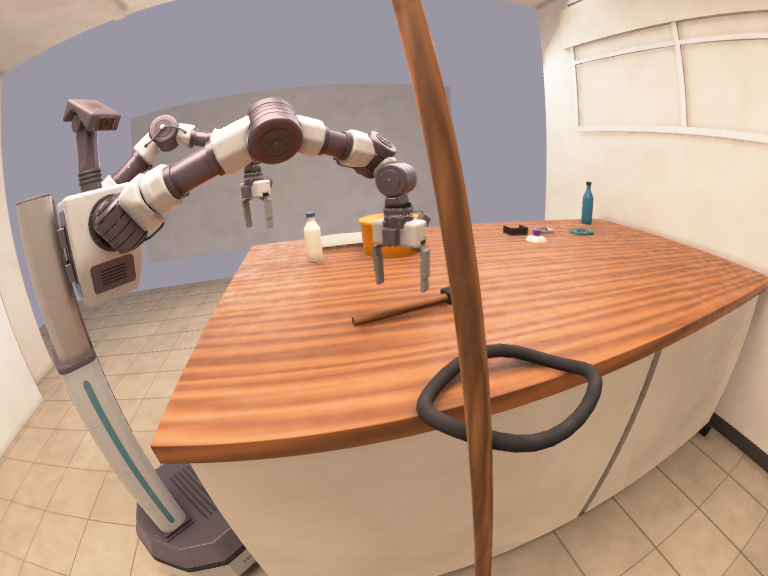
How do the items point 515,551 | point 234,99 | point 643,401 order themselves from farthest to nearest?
point 234,99, point 515,551, point 643,401

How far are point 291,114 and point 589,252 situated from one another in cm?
122.4

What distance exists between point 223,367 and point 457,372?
0.427 m

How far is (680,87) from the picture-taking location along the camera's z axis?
1.106m

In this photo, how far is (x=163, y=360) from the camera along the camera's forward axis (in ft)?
7.291

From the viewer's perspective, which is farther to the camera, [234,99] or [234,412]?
[234,99]

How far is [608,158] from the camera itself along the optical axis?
5.970ft

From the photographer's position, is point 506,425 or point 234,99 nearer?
point 506,425

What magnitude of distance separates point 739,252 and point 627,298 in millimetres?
1128

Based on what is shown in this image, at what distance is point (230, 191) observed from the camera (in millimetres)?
5202

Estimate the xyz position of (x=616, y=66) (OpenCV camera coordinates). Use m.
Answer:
(1.497, -1.426, 1.498)

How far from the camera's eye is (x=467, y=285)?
1.011 feet

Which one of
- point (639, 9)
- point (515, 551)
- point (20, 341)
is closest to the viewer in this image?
point (515, 551)

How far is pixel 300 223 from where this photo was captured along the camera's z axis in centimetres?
568.4

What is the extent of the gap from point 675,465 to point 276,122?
6.594ft

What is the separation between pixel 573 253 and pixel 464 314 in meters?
1.122

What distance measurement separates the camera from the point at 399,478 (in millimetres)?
574

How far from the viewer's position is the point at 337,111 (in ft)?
16.946

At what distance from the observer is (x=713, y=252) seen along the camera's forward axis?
1177 millimetres

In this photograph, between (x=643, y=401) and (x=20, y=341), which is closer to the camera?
(x=643, y=401)

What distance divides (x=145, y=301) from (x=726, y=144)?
17.364 feet

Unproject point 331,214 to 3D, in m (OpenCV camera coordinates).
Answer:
(-0.910, -1.274, 5.758)

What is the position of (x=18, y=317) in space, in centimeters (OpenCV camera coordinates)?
(-301.4, 24.3, 162.4)
